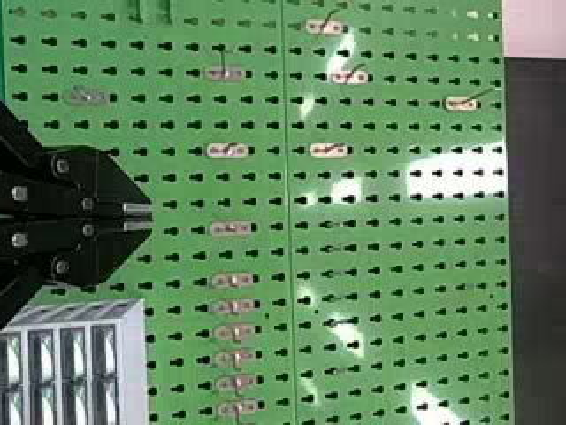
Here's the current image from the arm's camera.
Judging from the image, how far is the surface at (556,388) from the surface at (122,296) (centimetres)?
Around 104.1 cm.
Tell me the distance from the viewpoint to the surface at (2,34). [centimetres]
Around 69.9 cm.
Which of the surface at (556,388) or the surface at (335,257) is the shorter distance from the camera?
The surface at (335,257).
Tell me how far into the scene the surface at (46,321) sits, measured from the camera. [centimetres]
Around 57.2 cm.
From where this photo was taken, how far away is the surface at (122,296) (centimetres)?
Around 71.2 cm.
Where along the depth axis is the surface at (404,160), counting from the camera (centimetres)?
Around 78.7 cm.
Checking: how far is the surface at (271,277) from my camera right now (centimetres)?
Around 74.9 cm.
